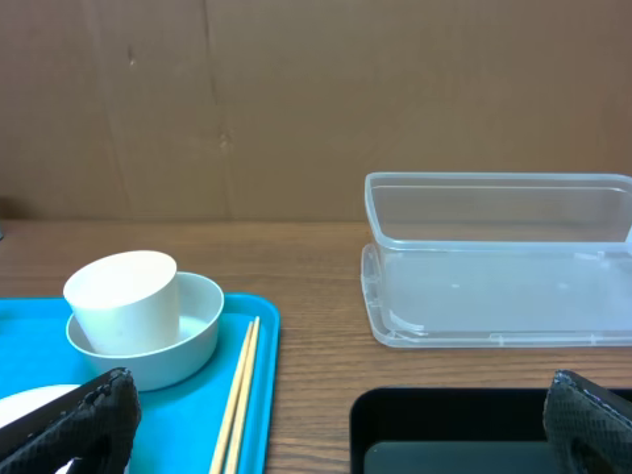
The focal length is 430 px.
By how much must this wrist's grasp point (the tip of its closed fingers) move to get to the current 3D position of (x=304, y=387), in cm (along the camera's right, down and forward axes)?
(-1.4, 8.7, 24.9)

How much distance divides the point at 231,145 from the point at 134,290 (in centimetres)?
32.4

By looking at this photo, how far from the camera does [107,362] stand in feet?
1.050

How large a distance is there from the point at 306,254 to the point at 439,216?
0.565 feet

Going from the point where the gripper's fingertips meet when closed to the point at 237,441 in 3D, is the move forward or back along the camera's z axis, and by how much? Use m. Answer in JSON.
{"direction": "forward", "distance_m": 0.194}

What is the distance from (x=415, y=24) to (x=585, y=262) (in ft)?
1.145

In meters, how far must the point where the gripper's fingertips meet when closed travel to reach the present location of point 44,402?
0.262

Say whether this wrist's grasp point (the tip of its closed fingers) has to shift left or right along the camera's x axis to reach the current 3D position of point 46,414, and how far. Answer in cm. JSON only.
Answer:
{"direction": "left", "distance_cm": 5.0}

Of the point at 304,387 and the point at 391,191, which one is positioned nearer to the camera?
the point at 304,387

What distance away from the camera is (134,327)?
31.3 centimetres

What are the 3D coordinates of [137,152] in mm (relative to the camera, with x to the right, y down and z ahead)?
(-248, -119, 610)

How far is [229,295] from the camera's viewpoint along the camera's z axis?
434 millimetres

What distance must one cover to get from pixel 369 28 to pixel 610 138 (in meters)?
0.367

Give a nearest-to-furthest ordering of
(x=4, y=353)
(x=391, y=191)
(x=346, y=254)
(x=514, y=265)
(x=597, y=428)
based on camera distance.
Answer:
(x=597, y=428), (x=514, y=265), (x=4, y=353), (x=391, y=191), (x=346, y=254)

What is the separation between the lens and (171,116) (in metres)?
0.584

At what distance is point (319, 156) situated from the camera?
1.970 ft

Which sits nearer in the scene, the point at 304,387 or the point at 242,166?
the point at 304,387

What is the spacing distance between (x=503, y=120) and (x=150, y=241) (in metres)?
0.507

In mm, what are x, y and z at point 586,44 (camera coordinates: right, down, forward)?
(342, -244, 515)

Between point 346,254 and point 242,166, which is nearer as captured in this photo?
point 346,254

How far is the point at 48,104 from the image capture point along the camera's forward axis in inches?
23.05

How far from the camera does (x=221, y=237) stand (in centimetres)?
60.0

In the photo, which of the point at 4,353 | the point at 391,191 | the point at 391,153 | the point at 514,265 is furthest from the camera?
the point at 391,153

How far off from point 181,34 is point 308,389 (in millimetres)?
450

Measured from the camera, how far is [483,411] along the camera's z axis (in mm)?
274

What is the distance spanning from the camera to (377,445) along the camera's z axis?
11.23 inches

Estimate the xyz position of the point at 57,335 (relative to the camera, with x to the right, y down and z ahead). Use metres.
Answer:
(-0.241, 0.092, 0.410)
